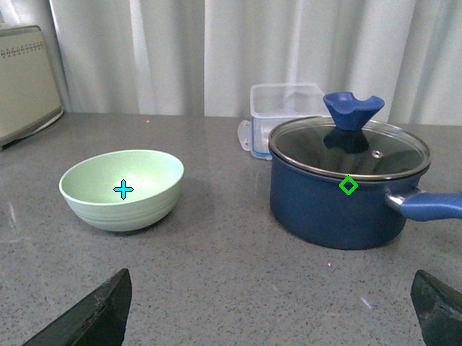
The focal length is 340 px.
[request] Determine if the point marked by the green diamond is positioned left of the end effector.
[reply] No.
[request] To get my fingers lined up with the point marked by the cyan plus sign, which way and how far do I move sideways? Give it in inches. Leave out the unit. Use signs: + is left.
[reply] 6.2
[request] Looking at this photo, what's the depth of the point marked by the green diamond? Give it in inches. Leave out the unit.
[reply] 12.5
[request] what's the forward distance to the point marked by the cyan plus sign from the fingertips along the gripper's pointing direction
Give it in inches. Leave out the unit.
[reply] 12.4
